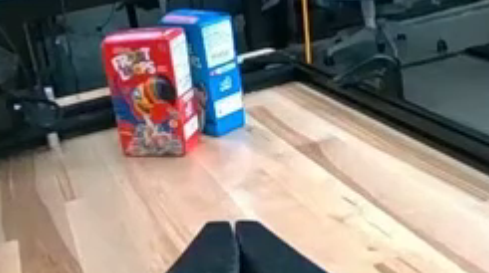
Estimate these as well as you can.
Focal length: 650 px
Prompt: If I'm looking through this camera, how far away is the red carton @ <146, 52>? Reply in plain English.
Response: Roughly 24.7 in from the viewpoint.

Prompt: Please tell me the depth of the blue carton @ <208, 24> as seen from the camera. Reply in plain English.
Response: It's 25.7 in away.

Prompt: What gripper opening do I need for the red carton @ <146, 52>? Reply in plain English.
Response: Maybe 3.3 in.

